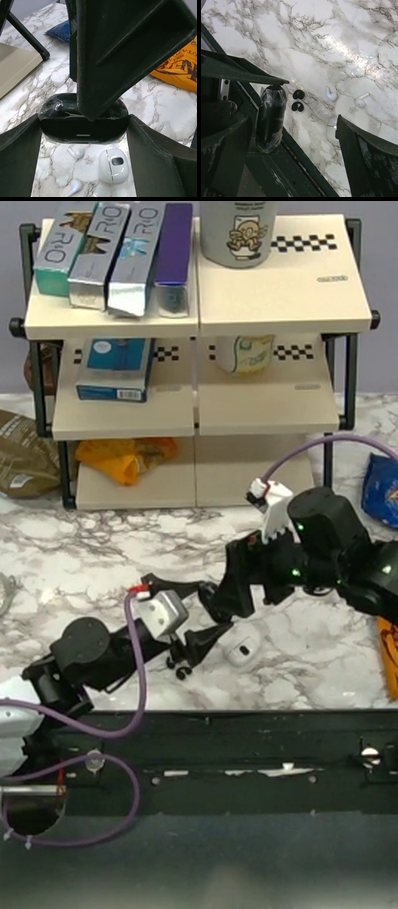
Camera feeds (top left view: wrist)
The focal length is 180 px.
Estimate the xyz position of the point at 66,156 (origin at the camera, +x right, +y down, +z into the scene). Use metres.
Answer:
(-0.058, 0.103, 0.321)

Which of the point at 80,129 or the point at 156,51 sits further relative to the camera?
the point at 80,129

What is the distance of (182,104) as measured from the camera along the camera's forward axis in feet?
1.280

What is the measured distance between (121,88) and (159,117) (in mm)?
286

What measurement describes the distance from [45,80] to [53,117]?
355 mm

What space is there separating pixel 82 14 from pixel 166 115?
13.04 inches

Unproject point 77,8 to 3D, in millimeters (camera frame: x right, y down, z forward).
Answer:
(-10, -43, 86)

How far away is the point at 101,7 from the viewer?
0.090 meters

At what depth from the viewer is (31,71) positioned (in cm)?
48.6

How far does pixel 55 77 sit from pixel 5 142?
391 mm

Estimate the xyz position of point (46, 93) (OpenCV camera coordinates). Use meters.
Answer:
(-0.125, -0.013, 0.430)

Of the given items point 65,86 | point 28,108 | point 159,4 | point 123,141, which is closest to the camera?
point 159,4

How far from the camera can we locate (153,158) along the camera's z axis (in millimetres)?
86

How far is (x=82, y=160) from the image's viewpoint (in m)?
0.315

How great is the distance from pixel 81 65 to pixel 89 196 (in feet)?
0.797

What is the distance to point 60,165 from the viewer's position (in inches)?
12.20

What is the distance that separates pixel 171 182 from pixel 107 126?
6.3 centimetres

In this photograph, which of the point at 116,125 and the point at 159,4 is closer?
the point at 159,4

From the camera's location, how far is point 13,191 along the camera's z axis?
90 mm

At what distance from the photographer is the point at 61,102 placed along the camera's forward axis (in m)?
0.125

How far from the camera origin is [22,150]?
0.103 m

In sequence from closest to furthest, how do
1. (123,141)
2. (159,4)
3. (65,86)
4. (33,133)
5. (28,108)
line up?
(159,4) < (33,133) < (123,141) < (28,108) < (65,86)

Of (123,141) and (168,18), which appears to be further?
(123,141)
